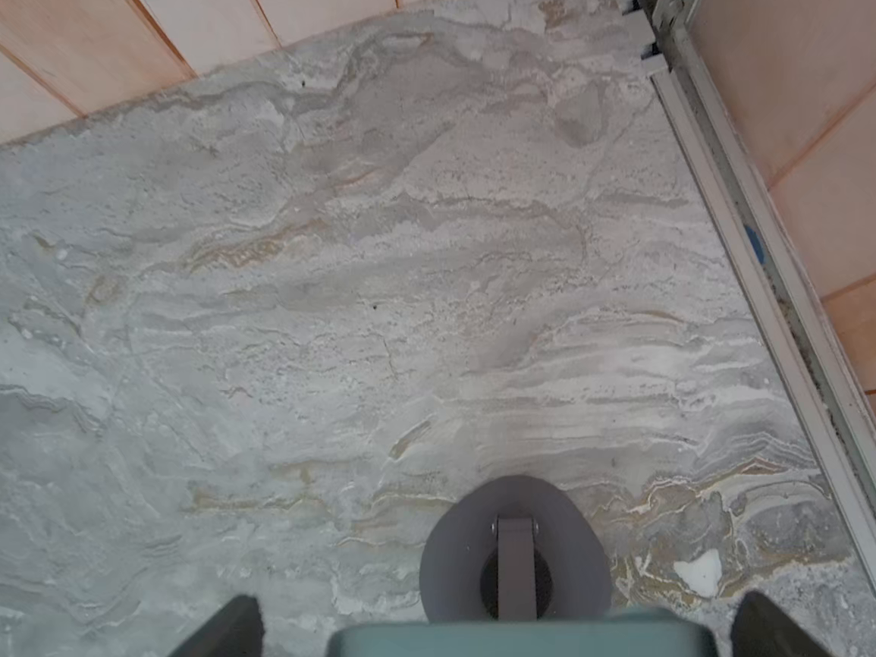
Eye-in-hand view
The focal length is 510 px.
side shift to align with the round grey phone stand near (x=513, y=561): Right by 1.0 centimeters.
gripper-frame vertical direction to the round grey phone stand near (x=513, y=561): Down.
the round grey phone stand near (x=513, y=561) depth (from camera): 22.7 centimeters.
